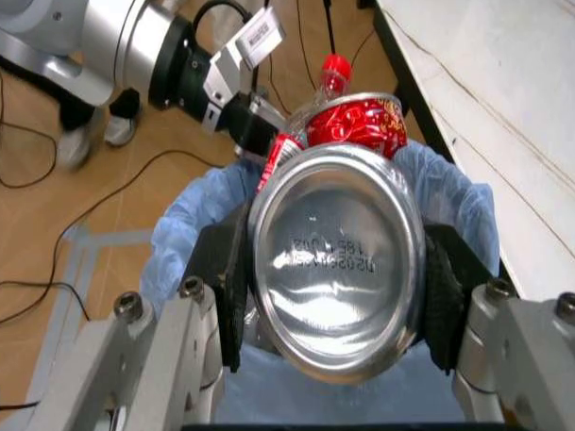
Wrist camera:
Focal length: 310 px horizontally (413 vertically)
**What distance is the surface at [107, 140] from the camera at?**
143 centimetres

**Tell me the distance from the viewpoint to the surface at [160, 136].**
147 centimetres

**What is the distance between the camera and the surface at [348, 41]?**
206 centimetres

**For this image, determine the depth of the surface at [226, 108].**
27 centimetres

